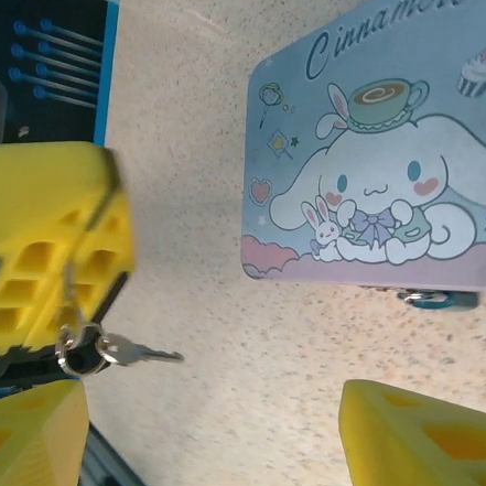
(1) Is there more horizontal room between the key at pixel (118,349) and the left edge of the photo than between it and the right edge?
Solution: No.
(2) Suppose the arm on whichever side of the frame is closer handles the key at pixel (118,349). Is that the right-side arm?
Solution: No.
